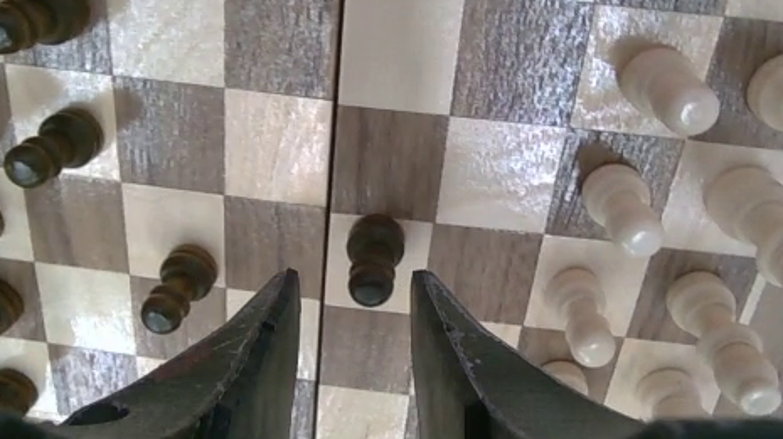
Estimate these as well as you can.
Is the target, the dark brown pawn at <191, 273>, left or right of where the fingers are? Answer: left
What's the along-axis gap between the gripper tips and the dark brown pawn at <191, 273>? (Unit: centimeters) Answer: about 2.1 cm
